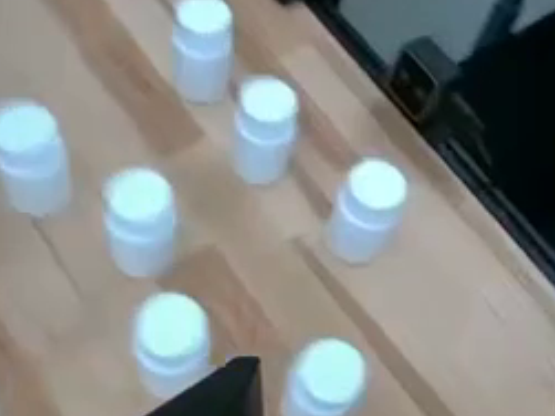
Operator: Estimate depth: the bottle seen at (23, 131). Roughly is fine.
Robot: 0.40 metres
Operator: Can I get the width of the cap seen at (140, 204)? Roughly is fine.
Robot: 0.04 metres
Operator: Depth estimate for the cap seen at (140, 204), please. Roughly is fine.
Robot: 0.40 metres
